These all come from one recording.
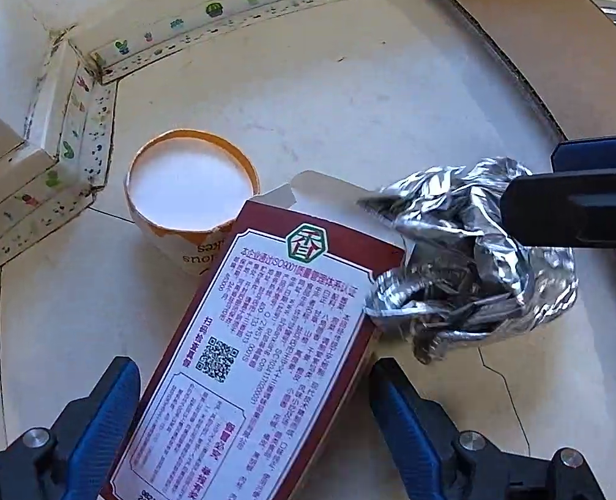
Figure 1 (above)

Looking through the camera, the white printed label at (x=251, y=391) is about 10.2 cm away.
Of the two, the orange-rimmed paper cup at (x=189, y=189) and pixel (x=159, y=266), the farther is pixel (x=159, y=266).
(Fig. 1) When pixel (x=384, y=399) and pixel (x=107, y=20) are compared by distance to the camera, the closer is pixel (x=384, y=399).
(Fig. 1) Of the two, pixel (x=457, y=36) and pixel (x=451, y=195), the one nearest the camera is pixel (x=451, y=195).
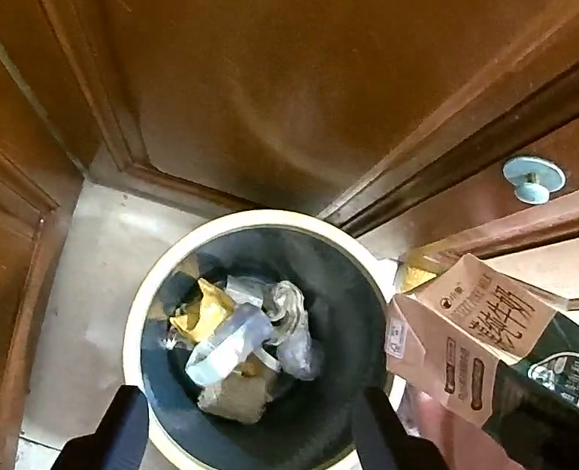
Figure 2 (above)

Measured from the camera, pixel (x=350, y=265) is 41.6 cm away.
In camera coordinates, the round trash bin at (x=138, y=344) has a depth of 34.3 cm.
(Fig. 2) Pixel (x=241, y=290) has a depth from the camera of 54.0 cm.
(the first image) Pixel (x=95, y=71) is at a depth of 20.6 cm.
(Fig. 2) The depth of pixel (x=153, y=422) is 33.1 cm.
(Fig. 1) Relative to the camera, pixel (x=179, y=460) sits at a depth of 9.5 cm.
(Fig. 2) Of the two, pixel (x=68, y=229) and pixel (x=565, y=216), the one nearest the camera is pixel (x=565, y=216).
